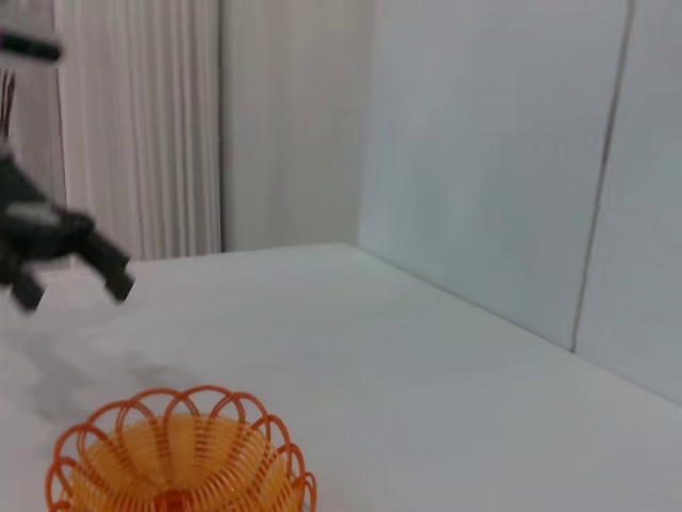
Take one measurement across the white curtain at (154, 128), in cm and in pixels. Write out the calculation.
Physical size ≈ 37.5 cm
Edges: (63, 130), (217, 128)
Apparent size = √((217 - 63)² + (130 - 128)²) = 154 px
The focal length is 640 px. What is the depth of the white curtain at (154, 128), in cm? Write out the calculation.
Depth = focal length × physical size / apparent size = 640 × 37.5 / 154 = 155.8 cm
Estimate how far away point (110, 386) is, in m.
0.498
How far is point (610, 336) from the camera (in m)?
0.563
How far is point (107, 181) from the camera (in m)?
1.663
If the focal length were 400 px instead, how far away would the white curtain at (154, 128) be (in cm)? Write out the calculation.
Depth = focal length × physical size / apparent size = 400 × 37.5 / 154 = 97.4 cm
